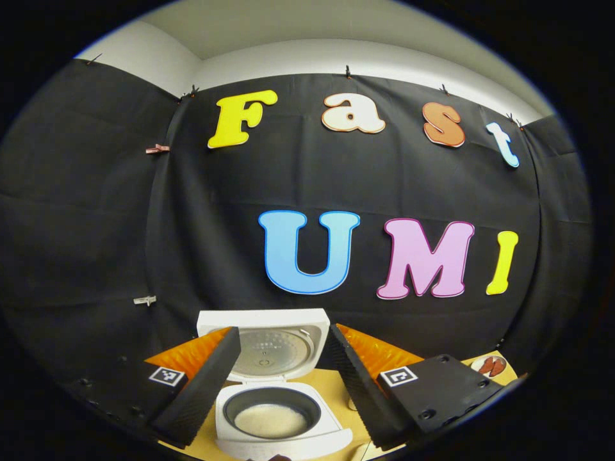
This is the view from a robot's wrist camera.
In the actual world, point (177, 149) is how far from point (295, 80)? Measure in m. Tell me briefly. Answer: It's about 0.637 meters.
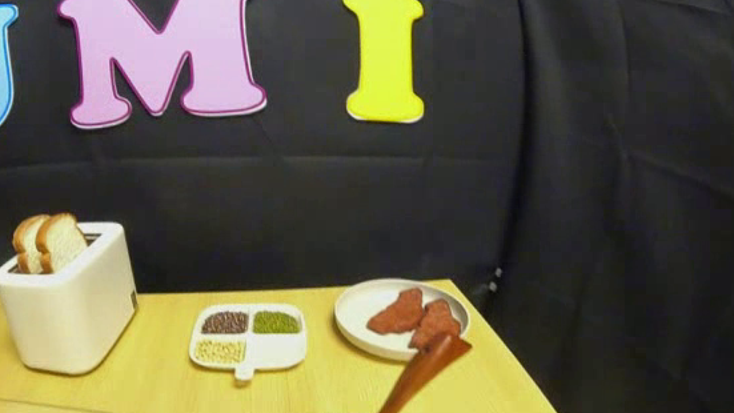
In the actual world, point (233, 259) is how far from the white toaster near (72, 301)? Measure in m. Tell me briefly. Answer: It's about 0.402 meters.
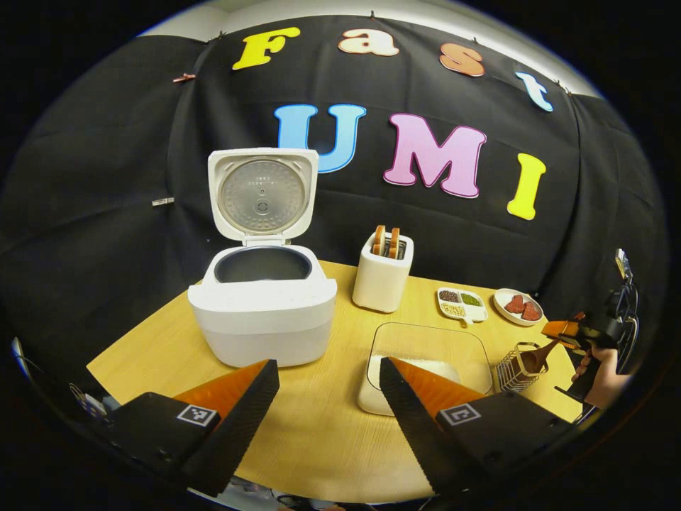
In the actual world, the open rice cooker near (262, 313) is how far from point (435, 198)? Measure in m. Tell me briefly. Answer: It's about 0.699 meters.
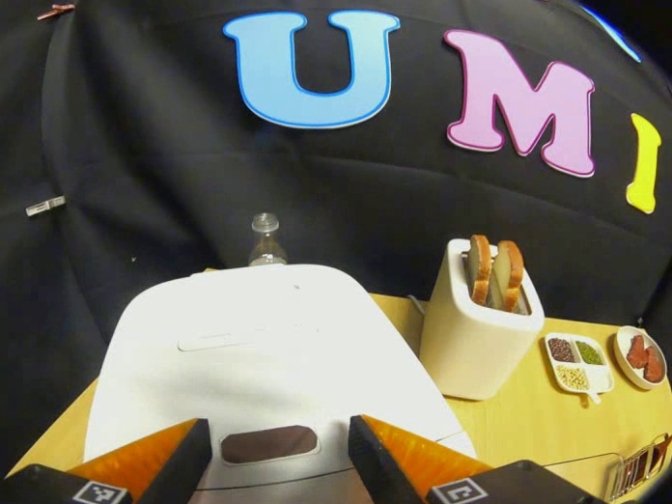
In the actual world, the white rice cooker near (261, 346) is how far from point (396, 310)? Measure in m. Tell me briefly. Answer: It's about 0.394 meters.
